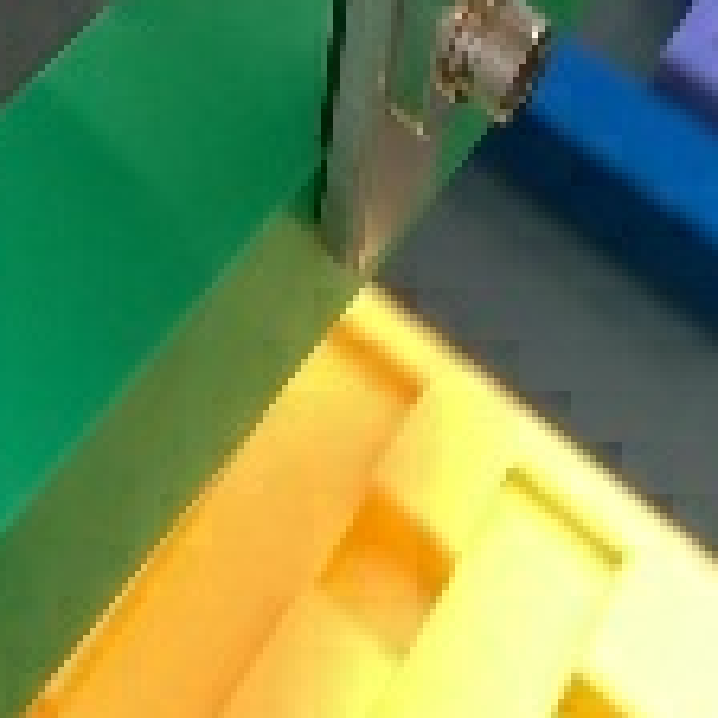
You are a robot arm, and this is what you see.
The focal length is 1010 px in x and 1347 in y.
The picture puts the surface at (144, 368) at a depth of 11.4 centimetres.
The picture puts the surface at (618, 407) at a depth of 41.2 centimetres.
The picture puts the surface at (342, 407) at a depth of 34.6 centimetres.
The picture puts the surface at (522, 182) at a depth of 45.0 centimetres.
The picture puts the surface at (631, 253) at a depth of 43.3 centimetres.
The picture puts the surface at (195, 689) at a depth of 30.1 centimetres.
